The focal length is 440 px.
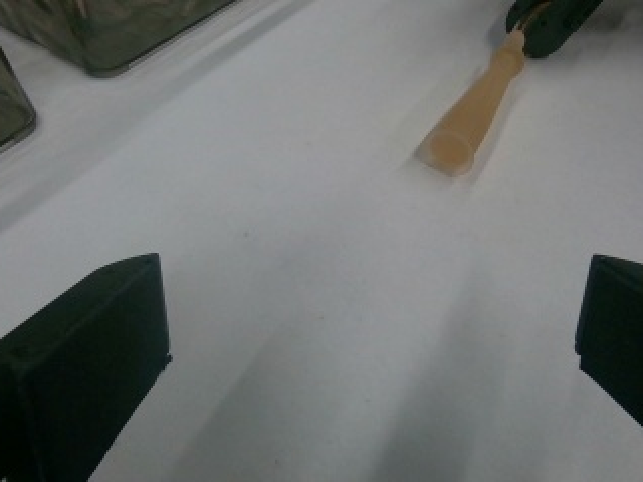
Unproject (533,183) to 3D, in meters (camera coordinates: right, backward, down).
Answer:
(0.086, -0.174, -0.023)

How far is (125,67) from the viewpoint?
0.194 meters

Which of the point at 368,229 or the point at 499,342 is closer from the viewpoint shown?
the point at 499,342

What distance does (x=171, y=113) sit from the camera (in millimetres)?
182

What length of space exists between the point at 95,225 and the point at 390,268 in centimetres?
10.0

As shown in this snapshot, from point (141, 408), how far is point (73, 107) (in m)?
0.132

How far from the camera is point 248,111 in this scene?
187mm

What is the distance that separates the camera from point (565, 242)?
157 mm

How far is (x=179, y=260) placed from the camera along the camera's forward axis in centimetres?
14.1

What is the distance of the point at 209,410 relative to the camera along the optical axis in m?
0.114

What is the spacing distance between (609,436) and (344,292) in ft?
0.276

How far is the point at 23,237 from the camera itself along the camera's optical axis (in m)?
0.141

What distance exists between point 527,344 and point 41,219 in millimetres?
162

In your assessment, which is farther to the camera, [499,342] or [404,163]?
[404,163]

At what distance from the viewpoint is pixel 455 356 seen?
12.8 centimetres

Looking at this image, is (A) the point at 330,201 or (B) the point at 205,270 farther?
(A) the point at 330,201

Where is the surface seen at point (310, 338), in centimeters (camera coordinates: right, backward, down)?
(-0.3, -12.8, 2.9)
